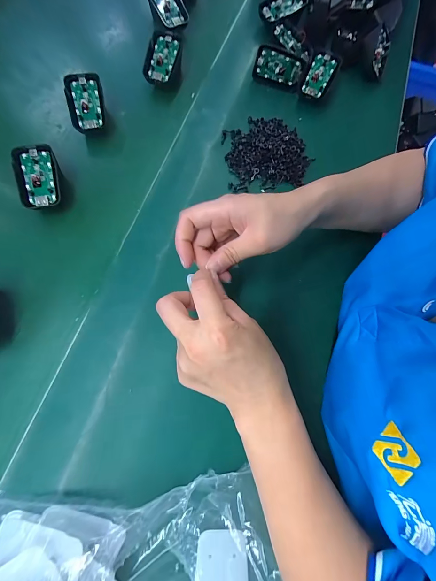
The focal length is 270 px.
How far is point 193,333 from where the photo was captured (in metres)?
0.19

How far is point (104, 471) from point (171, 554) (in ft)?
0.29

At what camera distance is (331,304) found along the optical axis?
0.32 metres

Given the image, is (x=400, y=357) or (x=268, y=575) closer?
(x=400, y=357)

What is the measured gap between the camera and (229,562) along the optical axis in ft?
0.76

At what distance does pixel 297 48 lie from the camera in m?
0.41

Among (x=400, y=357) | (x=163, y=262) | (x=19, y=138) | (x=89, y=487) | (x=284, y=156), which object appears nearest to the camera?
(x=400, y=357)

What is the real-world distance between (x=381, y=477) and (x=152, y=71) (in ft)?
1.64

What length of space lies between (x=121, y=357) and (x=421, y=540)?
0.840 ft

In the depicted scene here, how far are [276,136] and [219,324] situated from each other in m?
0.30

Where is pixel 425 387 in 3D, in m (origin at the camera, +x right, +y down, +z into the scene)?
(0.114, 0.053, 0.148)

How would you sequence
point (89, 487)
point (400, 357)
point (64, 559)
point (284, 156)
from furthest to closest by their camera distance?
point (284, 156), point (89, 487), point (64, 559), point (400, 357)

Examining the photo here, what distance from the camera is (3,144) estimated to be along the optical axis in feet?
1.71

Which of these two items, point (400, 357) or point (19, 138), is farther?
point (19, 138)

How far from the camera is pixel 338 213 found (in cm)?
27.2

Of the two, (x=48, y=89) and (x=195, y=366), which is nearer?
(x=195, y=366)

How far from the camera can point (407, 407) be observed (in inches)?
5.99

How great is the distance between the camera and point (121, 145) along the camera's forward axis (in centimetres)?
37.3

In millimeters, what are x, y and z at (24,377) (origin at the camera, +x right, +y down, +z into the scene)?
(-189, 85, 265)

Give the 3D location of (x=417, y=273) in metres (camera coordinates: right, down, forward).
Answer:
(0.134, -0.011, 0.182)

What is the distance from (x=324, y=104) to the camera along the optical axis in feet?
1.30

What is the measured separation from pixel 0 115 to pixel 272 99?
480 mm

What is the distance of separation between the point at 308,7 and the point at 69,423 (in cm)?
64.8
